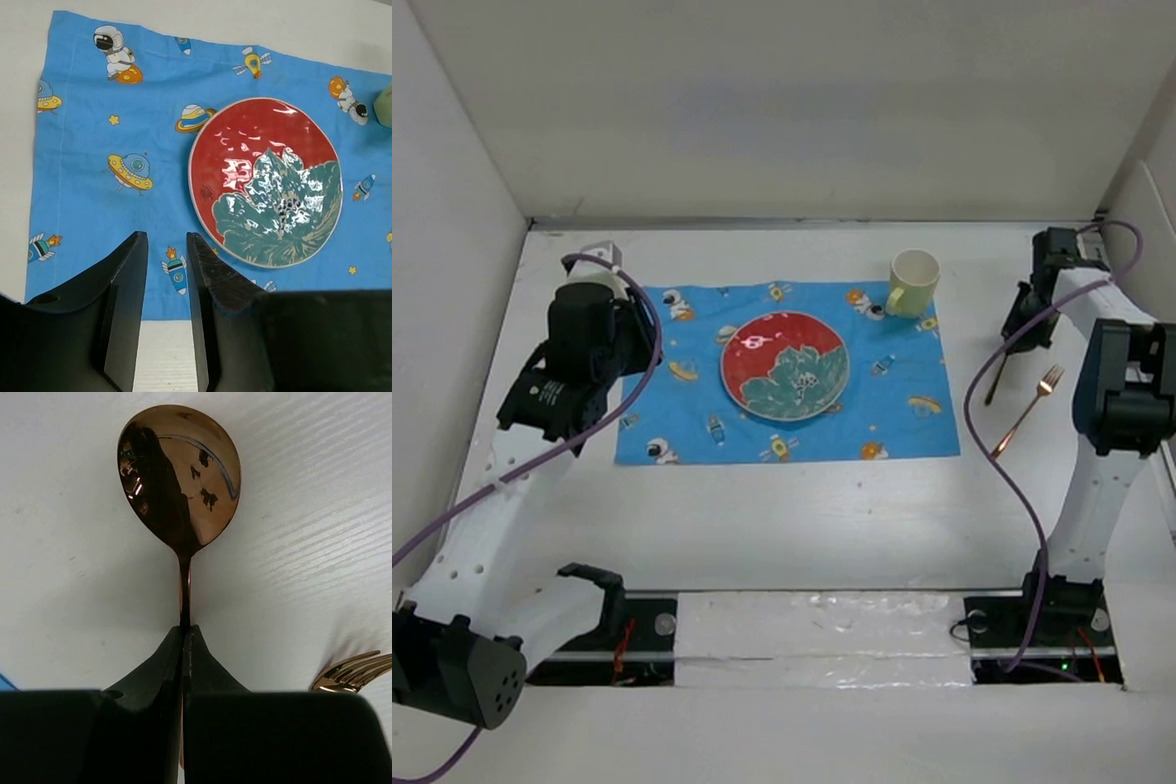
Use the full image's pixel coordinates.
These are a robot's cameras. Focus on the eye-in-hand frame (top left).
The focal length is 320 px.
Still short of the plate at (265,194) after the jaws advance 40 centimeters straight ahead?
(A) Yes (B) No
B
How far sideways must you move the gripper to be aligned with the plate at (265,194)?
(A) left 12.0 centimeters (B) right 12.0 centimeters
B
